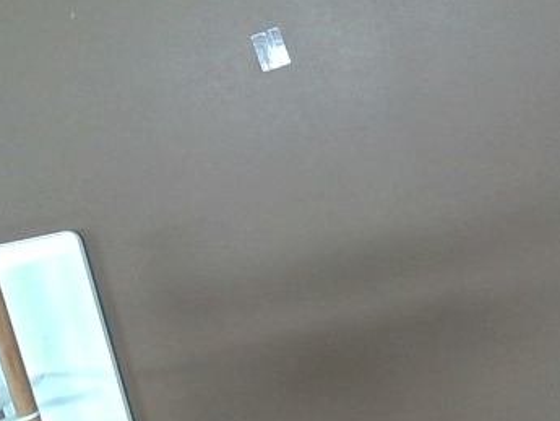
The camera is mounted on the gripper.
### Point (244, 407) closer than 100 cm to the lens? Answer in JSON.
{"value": true}

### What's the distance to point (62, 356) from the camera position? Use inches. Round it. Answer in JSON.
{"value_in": 22}

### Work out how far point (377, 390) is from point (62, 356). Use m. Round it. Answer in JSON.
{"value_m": 0.27}

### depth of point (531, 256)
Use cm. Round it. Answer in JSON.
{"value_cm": 51}

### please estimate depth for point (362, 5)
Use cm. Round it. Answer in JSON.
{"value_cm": 50}

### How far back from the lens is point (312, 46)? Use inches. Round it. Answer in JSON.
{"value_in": 20}

